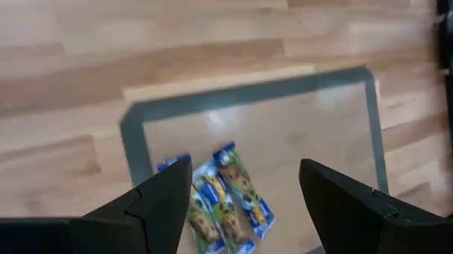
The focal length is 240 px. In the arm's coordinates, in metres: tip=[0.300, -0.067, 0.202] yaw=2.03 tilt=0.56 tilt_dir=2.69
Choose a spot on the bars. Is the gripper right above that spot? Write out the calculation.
Bars: pixel (221, 205)
Where the gripper would land: (162, 142)
Error right in the image ≈ 0.067 m
Error up in the image ≈ -0.081 m
Image right, in the arm's axes = (cos(yaw), sin(yaw)) = (cos(2.03), sin(2.03)) = (-0.443, 0.896)
Image up, in the arm's axes = (-sin(yaw), cos(yaw)) = (-0.896, -0.443)
Move = error right × image right + error up × image up = 0.067 × (-0.443, 0.896) + (-0.081) × (-0.896, -0.443) = (0.043, 0.096) m
Target = tip + move = (0.300, -0.067) + (0.043, 0.096) = (0.343, 0.029) m
Distance to move = √(0.043² + 0.096²) = 0.105 m
Lined up (within 0.02 m)? 0.105 ≥ 0.02, so no
